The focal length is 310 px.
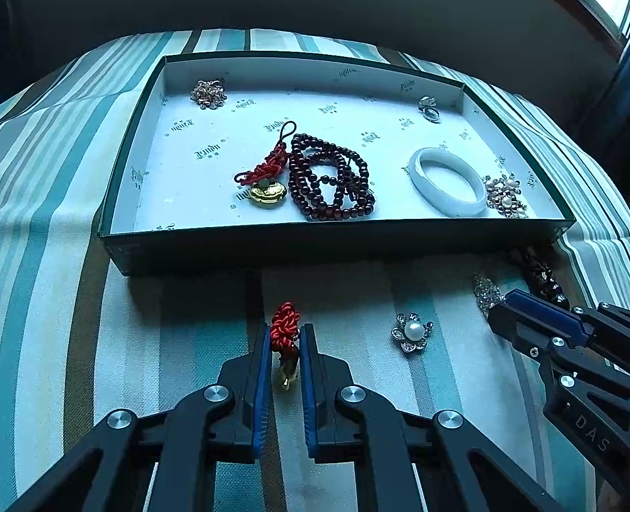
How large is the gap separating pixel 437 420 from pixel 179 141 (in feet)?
0.730

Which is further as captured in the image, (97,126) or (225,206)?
(97,126)

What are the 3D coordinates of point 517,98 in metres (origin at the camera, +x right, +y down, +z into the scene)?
(0.478, -0.359, 0.544)

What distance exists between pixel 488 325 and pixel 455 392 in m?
0.051

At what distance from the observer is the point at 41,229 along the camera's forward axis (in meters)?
0.139

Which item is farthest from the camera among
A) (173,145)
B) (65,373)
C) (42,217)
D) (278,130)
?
(278,130)

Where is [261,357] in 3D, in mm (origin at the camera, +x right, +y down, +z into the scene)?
(-17, 33, 96)

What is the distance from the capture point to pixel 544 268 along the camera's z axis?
0.623 feet

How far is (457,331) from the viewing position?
0.160 meters

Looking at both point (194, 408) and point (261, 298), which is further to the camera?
point (261, 298)

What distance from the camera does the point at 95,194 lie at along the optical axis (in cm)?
16.4

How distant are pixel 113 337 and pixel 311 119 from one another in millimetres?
216

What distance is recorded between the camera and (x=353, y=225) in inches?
5.48

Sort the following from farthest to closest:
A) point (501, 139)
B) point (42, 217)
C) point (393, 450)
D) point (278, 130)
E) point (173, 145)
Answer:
point (501, 139) > point (278, 130) > point (173, 145) > point (42, 217) > point (393, 450)

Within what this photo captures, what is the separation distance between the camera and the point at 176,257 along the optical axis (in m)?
0.134

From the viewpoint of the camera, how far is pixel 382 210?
0.646 feet

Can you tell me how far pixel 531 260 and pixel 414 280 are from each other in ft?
0.341

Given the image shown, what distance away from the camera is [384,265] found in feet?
0.573

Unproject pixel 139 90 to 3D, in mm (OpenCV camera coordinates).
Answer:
(-173, -170, 248)

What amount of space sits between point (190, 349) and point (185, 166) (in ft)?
0.396

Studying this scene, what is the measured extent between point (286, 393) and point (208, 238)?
75 mm

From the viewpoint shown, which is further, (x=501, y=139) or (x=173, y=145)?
(x=501, y=139)

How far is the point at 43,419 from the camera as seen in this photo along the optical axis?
0.089 meters
